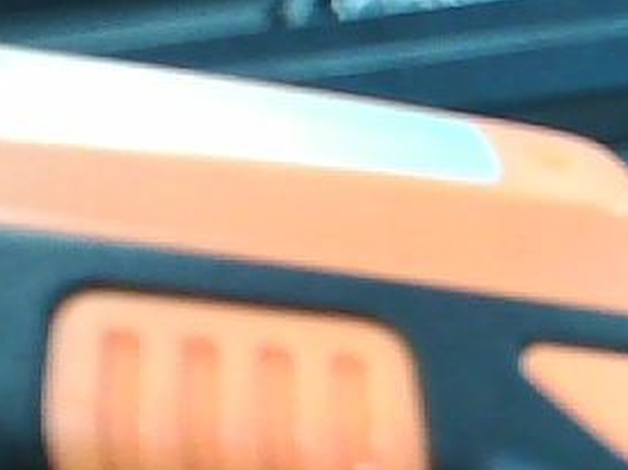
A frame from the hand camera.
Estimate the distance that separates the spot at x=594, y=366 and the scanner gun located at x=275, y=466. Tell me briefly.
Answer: ~20 mm
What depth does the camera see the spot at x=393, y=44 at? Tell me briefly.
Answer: Somewhere near 980 mm.
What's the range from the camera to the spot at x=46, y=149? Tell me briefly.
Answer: Close to 78 mm.
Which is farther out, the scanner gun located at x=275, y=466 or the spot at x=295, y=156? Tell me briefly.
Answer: I'd go with the spot at x=295, y=156.
